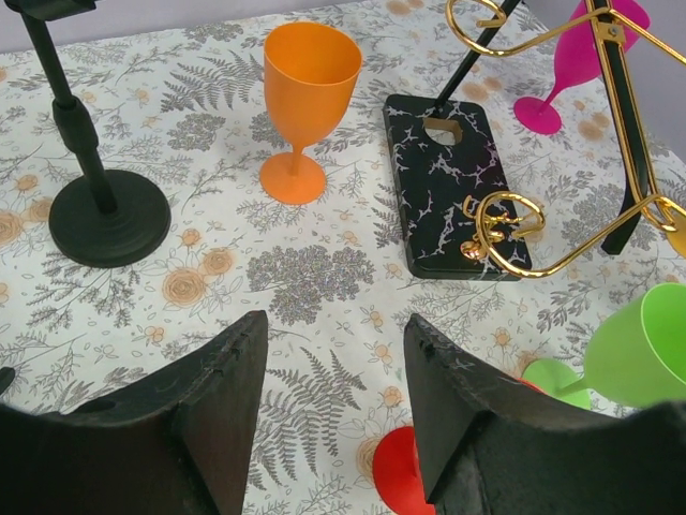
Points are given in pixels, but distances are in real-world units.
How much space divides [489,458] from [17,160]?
55.5 centimetres

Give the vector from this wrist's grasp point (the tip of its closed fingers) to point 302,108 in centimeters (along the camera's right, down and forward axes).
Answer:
(-3.1, -14.7, 24.4)

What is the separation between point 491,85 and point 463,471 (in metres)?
0.712

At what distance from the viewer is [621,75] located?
0.321 meters

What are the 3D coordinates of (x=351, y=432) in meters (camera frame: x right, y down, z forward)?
(0.007, 0.153, 0.401)

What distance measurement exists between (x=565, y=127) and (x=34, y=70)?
2.300ft

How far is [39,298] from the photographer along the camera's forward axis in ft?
1.325

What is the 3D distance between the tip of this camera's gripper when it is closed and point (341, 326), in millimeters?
304

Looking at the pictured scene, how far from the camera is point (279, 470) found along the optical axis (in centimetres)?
37.5

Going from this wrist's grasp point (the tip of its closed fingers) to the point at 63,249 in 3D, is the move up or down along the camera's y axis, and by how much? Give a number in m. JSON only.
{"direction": "up", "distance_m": 0.028}

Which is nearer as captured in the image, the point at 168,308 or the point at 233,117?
the point at 168,308

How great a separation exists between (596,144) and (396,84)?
306 mm

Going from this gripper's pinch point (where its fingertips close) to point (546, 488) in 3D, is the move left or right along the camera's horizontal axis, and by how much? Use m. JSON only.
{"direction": "right", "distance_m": 0.026}

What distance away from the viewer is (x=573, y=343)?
19.43 inches

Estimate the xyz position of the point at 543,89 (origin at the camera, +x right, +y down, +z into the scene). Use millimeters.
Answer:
(310, -259, 712)

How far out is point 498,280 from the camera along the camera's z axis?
51.2 centimetres

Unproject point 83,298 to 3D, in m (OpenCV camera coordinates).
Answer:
(-0.235, 0.037, 0.412)

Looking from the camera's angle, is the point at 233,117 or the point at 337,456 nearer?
the point at 337,456

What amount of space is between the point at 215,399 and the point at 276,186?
446mm

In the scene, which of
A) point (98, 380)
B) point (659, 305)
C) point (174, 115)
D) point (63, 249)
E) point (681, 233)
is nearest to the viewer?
point (659, 305)

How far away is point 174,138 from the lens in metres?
0.523

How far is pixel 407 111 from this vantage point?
596 millimetres

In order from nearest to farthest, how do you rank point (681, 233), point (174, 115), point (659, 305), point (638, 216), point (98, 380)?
point (638, 216)
point (659, 305)
point (98, 380)
point (174, 115)
point (681, 233)

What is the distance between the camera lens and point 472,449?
7.0cm

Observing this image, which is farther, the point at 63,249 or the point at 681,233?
the point at 681,233

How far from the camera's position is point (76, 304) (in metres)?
0.409

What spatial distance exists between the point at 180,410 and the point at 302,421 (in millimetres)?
348
